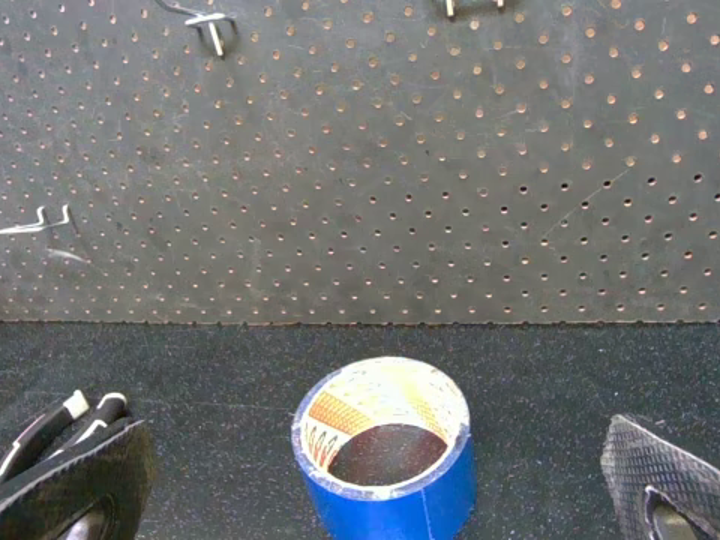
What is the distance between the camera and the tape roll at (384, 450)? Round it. around 0.29 metres
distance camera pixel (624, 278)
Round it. around 0.33 metres
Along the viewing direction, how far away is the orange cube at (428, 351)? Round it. I don't see the orange cube anywhere in the frame.
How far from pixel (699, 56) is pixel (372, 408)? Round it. around 0.27 metres
